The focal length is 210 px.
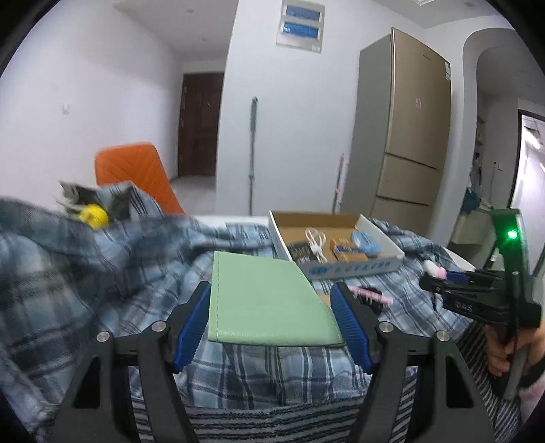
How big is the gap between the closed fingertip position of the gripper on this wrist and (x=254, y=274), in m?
0.013

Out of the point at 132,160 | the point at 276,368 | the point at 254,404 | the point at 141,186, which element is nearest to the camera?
the point at 254,404

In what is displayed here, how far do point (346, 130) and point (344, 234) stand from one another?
1.198 meters

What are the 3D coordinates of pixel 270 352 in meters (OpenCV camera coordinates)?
(-0.002, 0.133, 0.199)

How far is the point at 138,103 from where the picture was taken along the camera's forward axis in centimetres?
190.4

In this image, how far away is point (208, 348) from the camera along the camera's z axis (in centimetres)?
19.1

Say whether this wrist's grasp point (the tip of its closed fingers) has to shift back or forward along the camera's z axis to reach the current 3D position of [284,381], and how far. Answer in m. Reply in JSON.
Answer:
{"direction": "forward", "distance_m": 0.035}

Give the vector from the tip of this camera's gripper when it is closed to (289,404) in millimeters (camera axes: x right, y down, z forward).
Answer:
(15, 123, 9)

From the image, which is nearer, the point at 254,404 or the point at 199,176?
the point at 254,404

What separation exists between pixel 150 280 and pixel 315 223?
374mm

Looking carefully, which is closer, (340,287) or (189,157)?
(340,287)

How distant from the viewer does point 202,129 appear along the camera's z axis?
3489 millimetres

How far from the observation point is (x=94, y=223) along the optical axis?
193 millimetres

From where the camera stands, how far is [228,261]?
5.45 inches

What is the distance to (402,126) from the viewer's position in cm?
87.7

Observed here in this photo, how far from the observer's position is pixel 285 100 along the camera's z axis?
1229mm

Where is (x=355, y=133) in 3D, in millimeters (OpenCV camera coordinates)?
(597, -693, 1306)

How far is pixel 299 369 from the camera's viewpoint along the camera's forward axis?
0.587ft

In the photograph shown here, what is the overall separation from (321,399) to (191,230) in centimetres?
30.0

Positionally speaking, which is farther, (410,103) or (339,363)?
(410,103)

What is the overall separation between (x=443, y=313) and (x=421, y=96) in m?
1.195

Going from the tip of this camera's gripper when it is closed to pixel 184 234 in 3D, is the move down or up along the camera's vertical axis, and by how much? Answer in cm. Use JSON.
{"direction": "up", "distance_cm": 2.7}

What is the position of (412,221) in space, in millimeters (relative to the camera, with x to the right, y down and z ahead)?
(908, -56, 1136)

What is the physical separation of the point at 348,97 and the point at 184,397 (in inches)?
66.71

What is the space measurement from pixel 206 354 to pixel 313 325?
0.148 m

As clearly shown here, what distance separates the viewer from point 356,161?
1325 mm

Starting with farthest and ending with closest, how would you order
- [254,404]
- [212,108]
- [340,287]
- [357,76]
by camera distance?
[212,108]
[357,76]
[254,404]
[340,287]
